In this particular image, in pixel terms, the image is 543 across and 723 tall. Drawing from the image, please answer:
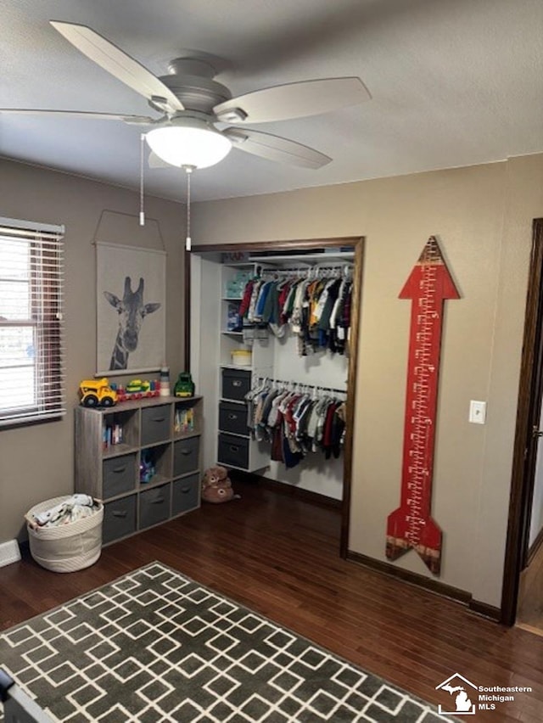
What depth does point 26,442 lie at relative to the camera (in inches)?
128

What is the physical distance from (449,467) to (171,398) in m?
2.11

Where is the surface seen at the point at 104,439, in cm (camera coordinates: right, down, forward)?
(-117, 55, 349)

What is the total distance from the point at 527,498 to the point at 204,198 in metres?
3.06

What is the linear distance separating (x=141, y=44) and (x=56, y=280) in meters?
2.06

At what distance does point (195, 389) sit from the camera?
4277 mm

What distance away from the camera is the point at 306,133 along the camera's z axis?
2324 mm

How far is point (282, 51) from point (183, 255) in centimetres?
270

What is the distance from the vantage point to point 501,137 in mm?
2303

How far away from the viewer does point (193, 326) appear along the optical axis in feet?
14.1

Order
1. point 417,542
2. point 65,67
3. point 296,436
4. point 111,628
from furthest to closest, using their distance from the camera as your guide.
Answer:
1. point 296,436
2. point 417,542
3. point 111,628
4. point 65,67

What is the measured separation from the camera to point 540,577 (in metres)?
3.34

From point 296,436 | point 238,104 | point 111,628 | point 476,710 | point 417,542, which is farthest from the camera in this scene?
point 296,436

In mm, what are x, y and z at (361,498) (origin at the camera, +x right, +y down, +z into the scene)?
(594, 909, 3291)

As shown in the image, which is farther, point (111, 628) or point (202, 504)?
point (202, 504)

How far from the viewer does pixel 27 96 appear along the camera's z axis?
6.60 feet

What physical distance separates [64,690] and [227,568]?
1225mm

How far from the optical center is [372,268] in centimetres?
315

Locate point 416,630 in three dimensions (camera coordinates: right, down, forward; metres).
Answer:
(0.77, 1.43, 2.63)

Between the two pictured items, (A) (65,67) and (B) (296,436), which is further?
(B) (296,436)

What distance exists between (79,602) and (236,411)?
2.06 meters

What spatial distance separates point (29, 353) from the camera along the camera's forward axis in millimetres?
3244

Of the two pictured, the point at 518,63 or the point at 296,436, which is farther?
the point at 296,436
